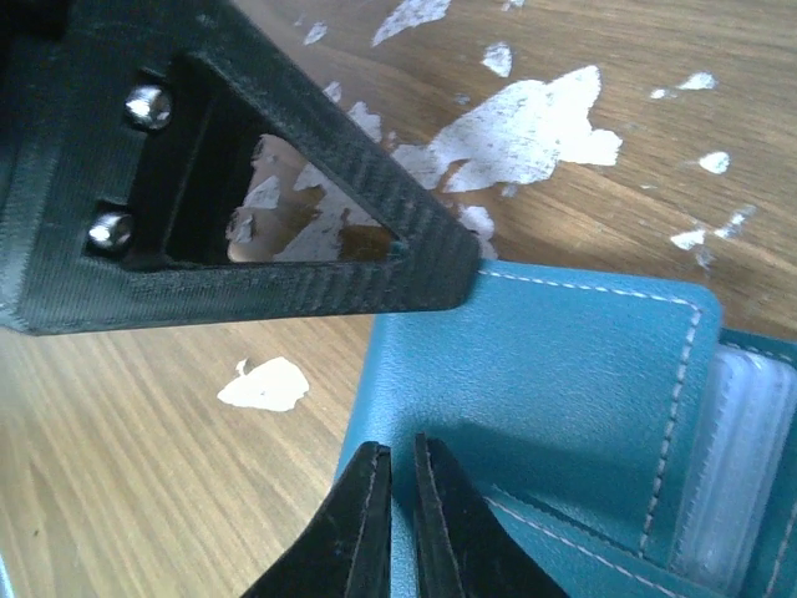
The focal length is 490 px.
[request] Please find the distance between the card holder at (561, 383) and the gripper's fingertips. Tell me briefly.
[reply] About 1.4 inches straight-line.
